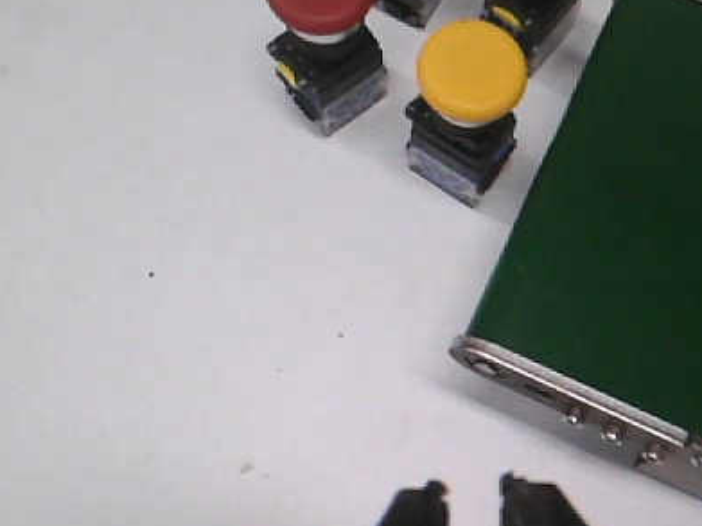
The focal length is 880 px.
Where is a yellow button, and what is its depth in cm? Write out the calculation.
Position in the image: (473, 65)
Edge pixels: (417, 71), (526, 71)
Span in pixels = 526 - 417 = 109 px
Actual span: about 3.8 cm
Depth = focal length * actual span / span in pixels = 880 * 3.8 / 109 = 30.7 cm
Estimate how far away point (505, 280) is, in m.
0.29
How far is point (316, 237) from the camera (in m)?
0.36
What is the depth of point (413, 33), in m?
0.39
